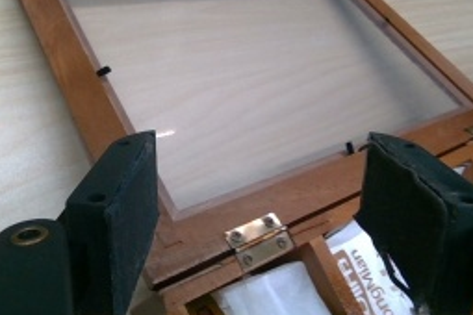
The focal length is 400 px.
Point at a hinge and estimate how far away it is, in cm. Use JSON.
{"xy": [258, 239], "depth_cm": 15.0}
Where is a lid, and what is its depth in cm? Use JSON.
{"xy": [268, 63], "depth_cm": 27.2}
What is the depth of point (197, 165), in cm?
21.3
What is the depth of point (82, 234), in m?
0.070
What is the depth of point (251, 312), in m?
0.142
